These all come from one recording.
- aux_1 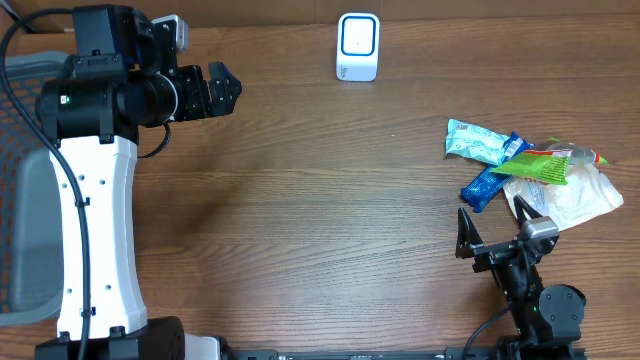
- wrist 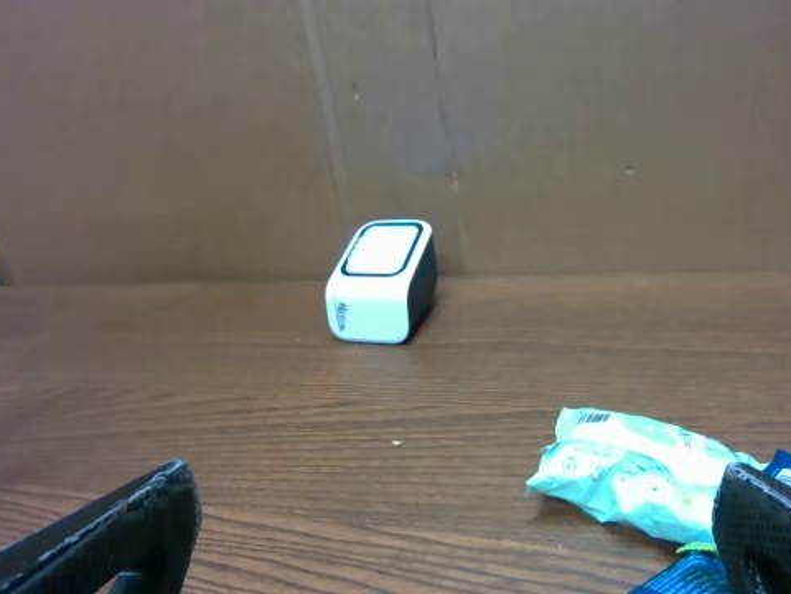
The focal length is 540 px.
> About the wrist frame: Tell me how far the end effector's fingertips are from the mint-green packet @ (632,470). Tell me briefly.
The gap from the gripper tips to the mint-green packet @ (632,470) is around 24.1 centimetres.
